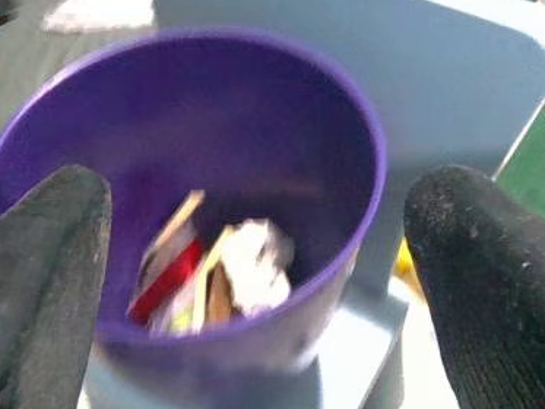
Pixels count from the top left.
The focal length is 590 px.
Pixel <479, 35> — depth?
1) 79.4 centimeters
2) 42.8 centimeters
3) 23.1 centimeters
2) 42.8 centimeters
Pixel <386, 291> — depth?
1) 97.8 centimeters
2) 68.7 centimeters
2) 68.7 centimeters
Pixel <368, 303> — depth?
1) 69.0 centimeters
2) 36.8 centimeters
1) 69.0 centimeters
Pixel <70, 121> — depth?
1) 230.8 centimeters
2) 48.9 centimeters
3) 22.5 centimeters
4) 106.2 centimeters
2) 48.9 centimeters
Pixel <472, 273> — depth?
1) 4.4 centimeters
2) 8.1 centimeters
2) 8.1 centimeters
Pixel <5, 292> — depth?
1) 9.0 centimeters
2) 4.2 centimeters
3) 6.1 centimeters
3) 6.1 centimeters
